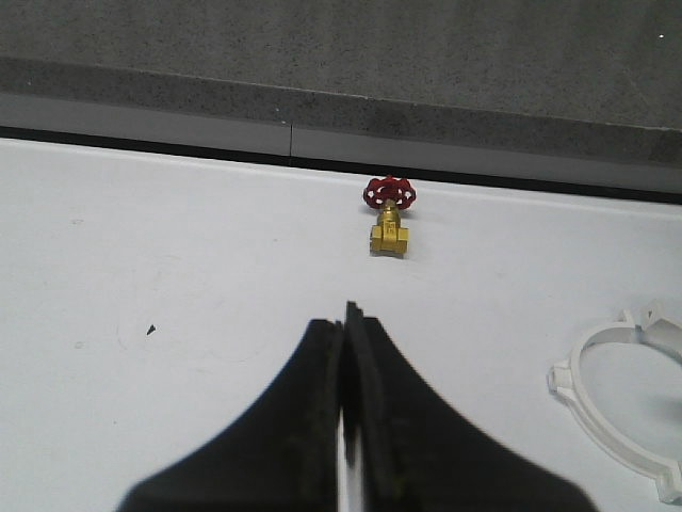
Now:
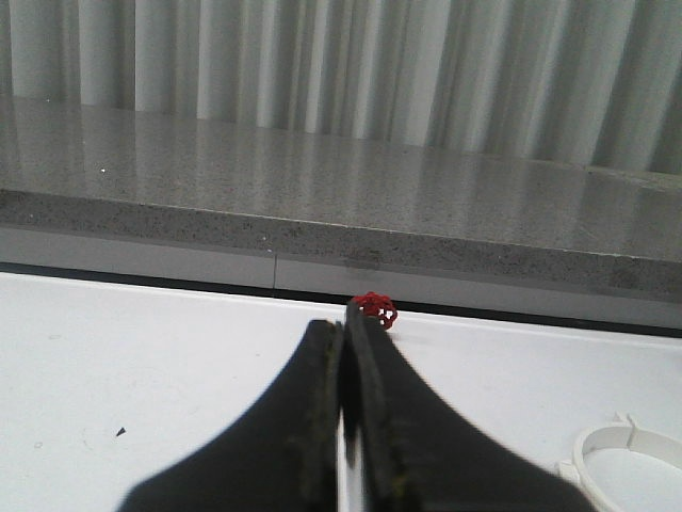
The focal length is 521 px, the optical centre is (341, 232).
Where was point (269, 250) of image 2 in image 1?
[282, 121]
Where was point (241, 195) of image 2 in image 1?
[249, 50]
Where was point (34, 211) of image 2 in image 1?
[31, 79]
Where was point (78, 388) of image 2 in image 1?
[107, 282]
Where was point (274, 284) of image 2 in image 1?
[290, 151]
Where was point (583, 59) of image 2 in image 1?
out of view
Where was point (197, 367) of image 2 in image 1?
[217, 255]
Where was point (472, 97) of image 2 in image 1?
out of view
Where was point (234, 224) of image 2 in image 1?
[244, 94]
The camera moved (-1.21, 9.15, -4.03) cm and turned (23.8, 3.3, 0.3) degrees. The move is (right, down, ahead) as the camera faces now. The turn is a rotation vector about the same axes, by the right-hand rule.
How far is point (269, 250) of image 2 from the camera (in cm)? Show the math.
Match in image 1: (282, 121)
Lens distortion: small
Without the rotation = (282, 121) rotated by (-23.8, -3.3, -0.3) degrees = (251, 341)
Disparity in y = 341 − 250 = 91 px
Pixels from centre = 341 − 232 = 109 px
Depth = (focal length × move down − pixels from centre × move ahead) / disparity = (521 × 9.15 − 109 × (-4.03)) / 91 = (4767.15 − (-439.27)) / 91 = 5206.42 / 91 = 57.2 cm
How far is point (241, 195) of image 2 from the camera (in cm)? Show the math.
Match in image 1: (249, 50)
Lens distortion: small
Without the rotation = (249, 50) rotated by (-23.8, -3.3, -0.3) degrees = (223, 273)
Disparity in y = 273 − 195 = 78 px
Pixels from centre = 273 − 232 = 41 px
Depth = (focal length × move down − pixels from centre × move ahead) / disparity = (521 × 9.15 − 41 × (-4.03)) / 78 = (4767.15 − (-165.23)) / 78 = 4932.38 / 78 = 63.2 cm
